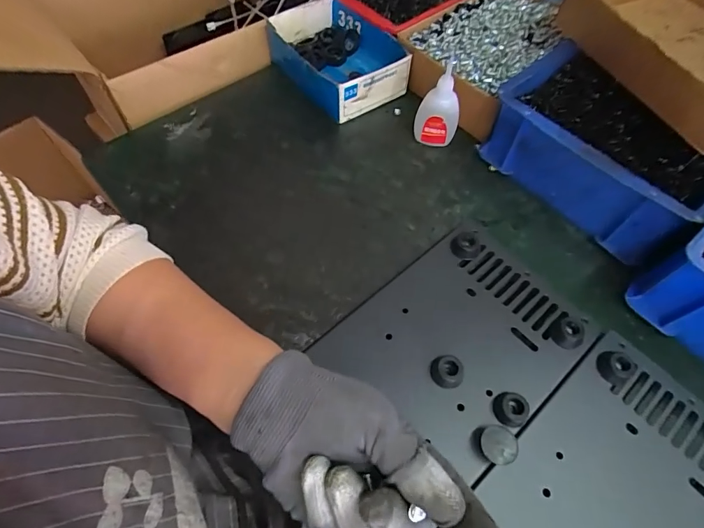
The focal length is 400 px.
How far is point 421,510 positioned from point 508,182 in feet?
1.126

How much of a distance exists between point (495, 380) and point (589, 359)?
0.079 m

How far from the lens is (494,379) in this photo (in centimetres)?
31.4

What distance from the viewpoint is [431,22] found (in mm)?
484

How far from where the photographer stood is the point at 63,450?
186 mm

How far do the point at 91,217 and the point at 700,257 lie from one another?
1.454 feet

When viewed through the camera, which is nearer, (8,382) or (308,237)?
(8,382)

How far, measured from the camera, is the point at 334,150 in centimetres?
45.2

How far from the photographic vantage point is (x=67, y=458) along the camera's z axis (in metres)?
0.186

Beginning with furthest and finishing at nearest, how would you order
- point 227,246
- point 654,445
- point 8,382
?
point 227,246 → point 654,445 → point 8,382

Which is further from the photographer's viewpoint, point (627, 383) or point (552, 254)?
point (552, 254)

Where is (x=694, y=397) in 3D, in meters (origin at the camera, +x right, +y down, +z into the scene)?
(0.266, 0.103, 0.313)

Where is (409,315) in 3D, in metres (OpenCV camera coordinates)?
(0.048, 0.043, 0.339)

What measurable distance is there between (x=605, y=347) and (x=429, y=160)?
251 millimetres

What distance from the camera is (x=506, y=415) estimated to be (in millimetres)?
293

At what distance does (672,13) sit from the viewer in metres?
0.447

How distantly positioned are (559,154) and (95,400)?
15.73 inches

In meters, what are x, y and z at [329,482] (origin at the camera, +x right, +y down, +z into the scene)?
(-0.011, 0.106, 0.195)

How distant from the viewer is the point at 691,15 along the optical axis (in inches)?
17.43

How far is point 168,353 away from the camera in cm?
24.8

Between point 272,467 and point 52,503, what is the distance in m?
0.097

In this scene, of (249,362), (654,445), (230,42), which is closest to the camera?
(249,362)

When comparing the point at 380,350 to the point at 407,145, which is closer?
the point at 380,350
